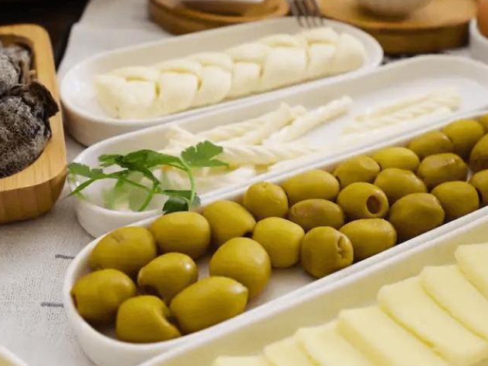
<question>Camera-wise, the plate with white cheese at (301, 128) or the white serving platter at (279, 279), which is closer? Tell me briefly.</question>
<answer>The white serving platter is the nearer one.</answer>
